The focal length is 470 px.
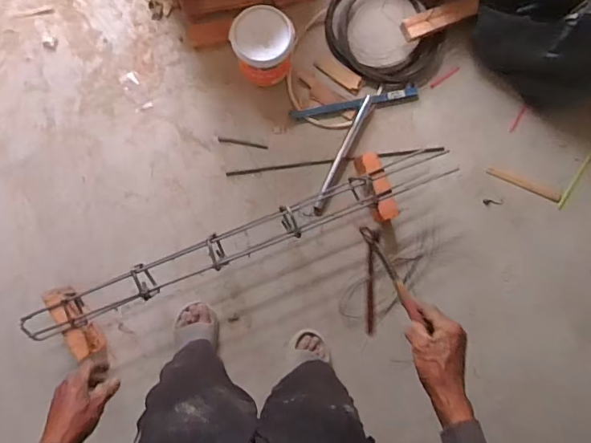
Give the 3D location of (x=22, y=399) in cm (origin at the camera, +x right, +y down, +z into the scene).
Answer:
(-68.3, 44.6, 118.4)

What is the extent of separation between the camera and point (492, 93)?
136.2 cm

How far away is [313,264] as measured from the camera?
1.284 metres

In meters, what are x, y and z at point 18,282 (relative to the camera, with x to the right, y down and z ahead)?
(-0.718, 0.157, 1.222)

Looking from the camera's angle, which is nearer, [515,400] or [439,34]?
[439,34]

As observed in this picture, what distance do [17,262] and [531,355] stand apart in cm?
156.1

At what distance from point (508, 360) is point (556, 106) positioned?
0.844 m

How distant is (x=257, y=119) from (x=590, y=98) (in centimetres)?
91.6

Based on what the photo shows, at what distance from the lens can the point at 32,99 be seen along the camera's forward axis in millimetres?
1262

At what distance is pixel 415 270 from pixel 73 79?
42.11 inches

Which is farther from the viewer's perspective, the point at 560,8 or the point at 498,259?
the point at 498,259

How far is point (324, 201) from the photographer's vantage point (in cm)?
127.9

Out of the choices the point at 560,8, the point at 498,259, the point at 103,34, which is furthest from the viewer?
the point at 498,259

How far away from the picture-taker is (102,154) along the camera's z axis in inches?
49.91

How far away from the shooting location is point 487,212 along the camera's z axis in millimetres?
1449

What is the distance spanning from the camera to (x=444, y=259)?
161.0 cm

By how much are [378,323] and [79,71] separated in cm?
104.6

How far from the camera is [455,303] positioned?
1.634 m

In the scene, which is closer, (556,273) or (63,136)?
(63,136)

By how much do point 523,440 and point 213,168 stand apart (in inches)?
55.32

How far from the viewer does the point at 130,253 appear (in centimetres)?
123.9

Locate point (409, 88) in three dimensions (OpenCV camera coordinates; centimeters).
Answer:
(32.1, -37.5, 133.3)

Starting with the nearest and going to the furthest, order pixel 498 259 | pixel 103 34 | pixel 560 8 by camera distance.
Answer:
1. pixel 560 8
2. pixel 103 34
3. pixel 498 259
